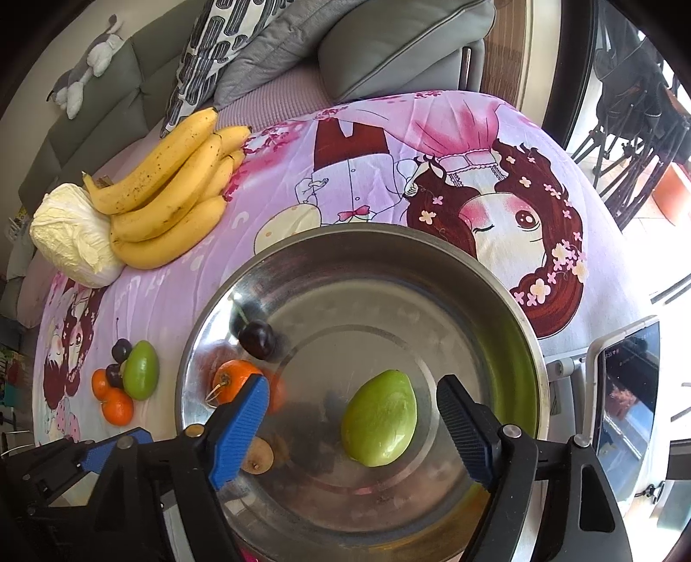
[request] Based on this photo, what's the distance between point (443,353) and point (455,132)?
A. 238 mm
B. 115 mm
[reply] A
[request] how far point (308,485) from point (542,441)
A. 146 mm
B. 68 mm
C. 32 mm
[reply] A
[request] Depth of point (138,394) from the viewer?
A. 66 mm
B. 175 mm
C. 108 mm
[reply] B
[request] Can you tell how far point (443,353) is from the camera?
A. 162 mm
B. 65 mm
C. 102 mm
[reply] A
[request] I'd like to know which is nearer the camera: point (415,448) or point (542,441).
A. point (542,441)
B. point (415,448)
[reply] A
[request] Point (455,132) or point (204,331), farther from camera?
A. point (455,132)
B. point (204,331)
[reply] A
